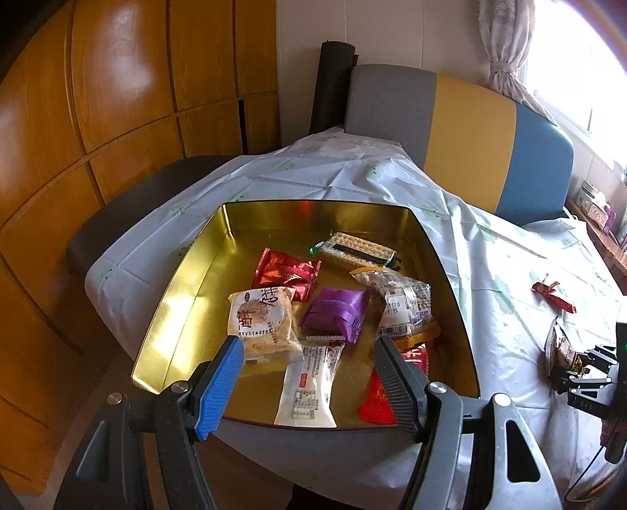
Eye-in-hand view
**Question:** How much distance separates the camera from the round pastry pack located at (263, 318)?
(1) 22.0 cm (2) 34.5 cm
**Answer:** 1

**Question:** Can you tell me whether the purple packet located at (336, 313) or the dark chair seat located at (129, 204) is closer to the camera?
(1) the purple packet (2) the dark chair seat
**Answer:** 1

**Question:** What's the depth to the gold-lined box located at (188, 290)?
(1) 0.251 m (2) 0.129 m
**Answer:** 1

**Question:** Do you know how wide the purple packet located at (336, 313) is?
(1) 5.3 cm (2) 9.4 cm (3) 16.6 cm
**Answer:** 1

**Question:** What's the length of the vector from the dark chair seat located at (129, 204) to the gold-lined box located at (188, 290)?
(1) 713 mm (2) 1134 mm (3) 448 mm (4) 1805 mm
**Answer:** 3

